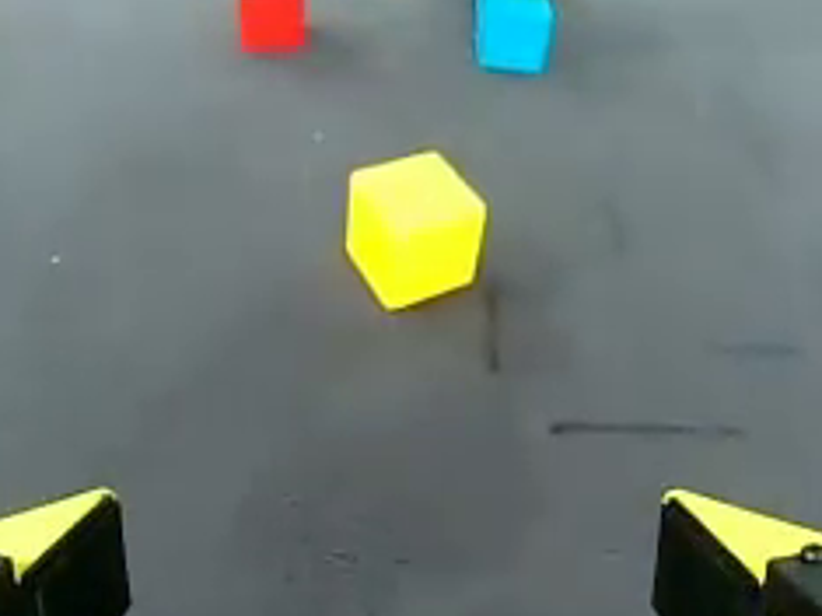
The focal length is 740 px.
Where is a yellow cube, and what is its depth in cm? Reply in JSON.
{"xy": [414, 215], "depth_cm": 20.3}
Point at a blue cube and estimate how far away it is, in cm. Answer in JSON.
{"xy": [515, 26], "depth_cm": 32.2}
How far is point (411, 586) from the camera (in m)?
0.152
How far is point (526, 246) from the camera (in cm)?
24.0
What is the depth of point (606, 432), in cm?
18.7
